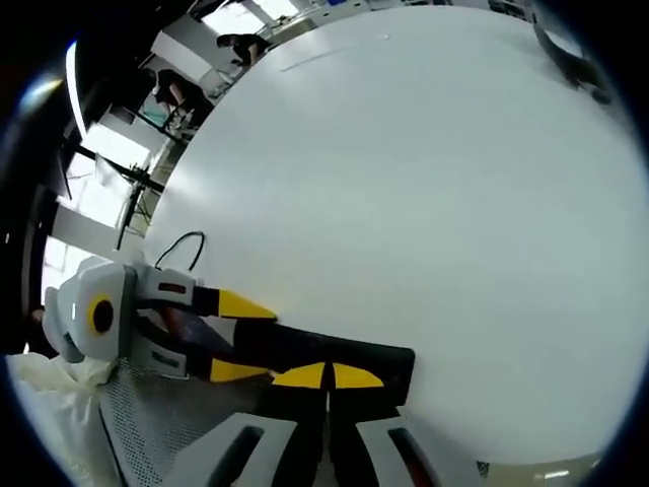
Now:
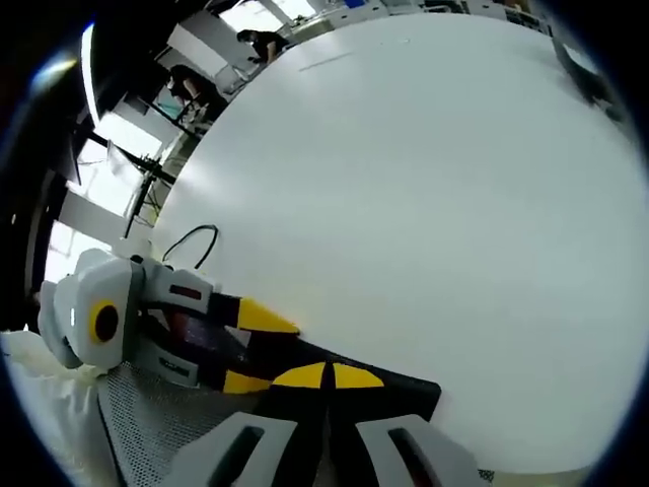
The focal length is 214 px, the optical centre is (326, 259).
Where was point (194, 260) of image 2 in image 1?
[184, 266]
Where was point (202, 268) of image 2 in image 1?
[192, 272]
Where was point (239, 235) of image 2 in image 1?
[226, 237]
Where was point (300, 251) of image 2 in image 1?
[285, 247]
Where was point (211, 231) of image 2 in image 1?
[198, 238]
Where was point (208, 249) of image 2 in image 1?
[196, 255]
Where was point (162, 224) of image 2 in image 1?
[153, 232]
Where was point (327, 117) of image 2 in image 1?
[307, 115]
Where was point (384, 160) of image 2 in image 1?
[364, 153]
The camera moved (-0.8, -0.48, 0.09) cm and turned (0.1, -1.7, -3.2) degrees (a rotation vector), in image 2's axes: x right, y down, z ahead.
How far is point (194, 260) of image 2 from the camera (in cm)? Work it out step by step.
Same point in image 1: (184, 266)
Lens distortion: too large to triangulate
Depth ≈ 30.7 cm
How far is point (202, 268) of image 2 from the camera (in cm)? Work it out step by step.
Same point in image 1: (192, 272)
Lens distortion: too large to triangulate
Depth ≈ 28.7 cm
